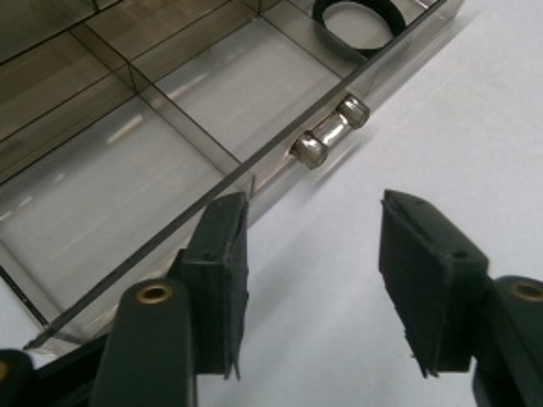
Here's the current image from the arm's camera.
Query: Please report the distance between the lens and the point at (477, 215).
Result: About 158 millimeters.
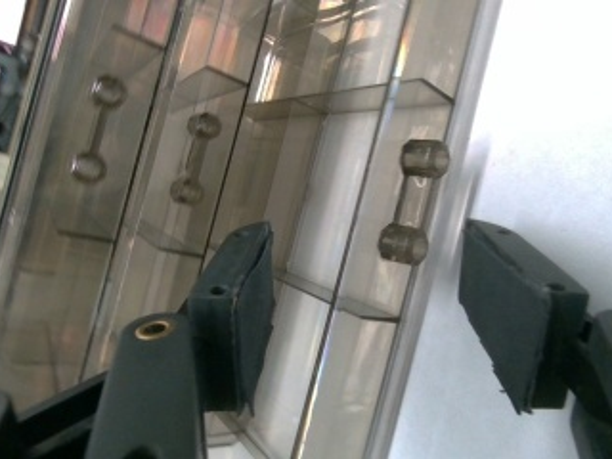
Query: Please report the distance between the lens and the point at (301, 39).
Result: About 178 millimeters.
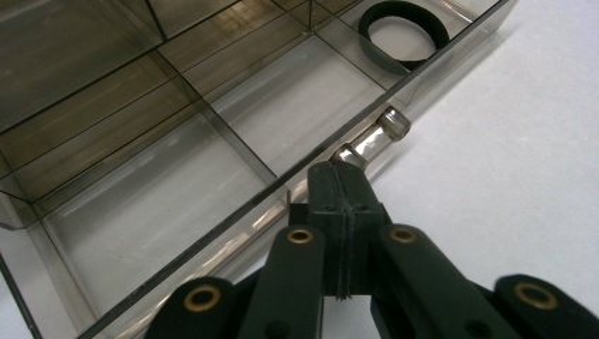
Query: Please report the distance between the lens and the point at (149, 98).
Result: About 117 millimeters.
